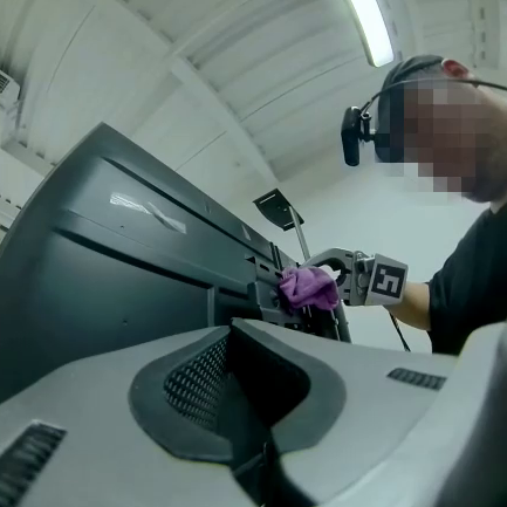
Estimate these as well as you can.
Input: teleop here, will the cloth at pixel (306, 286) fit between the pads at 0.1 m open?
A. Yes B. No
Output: A
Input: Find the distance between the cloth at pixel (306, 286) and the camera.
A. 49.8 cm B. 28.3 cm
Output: B
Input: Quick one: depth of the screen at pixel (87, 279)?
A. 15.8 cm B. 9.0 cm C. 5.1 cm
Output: A
